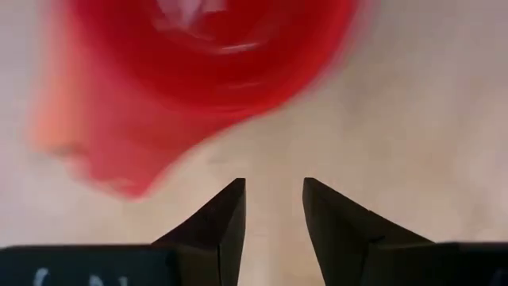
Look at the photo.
I'm the arm. In my wrist camera, how far is the red cup above or below where I'm pointing? -> up by 2.0 inches
Robot, how far forward along the gripper's axis is the red cup from your fingertips? -> 1.6 inches
Does the end effector have to travel left to line up with the red cup? -> yes
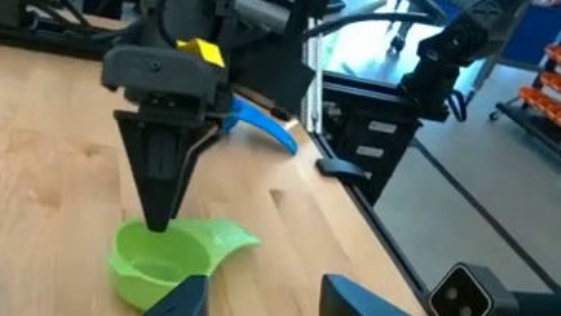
Robot, how far forward along the gripper's axis is the green cup from your fingertips? -> 8.6 inches
Does the end effector have to travel left to line up with the green cup? -> yes
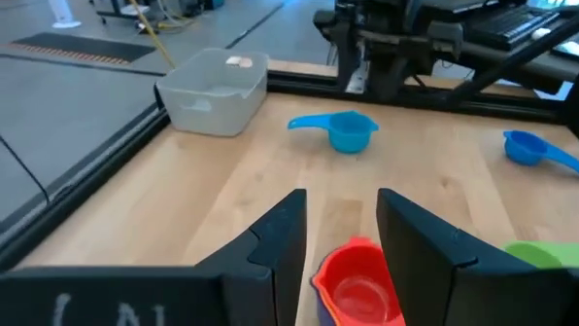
Robot, how far forward along the gripper's axis is the green cup at (545, 254) from your fingertips? -> 6.6 inches
Does the end effector have to travel left to line up with the red cup at (353, 283)? -> no
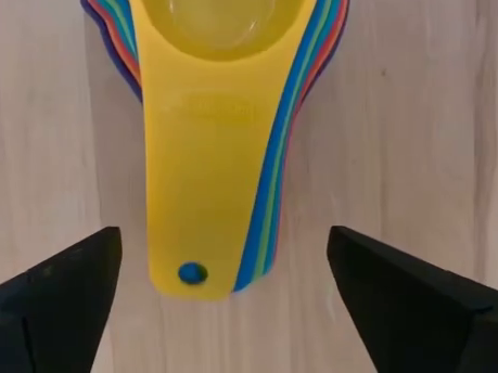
Robot, how far forward along the gripper's axis is the yellow measuring cup from your fingertips? -> 0.7 inches
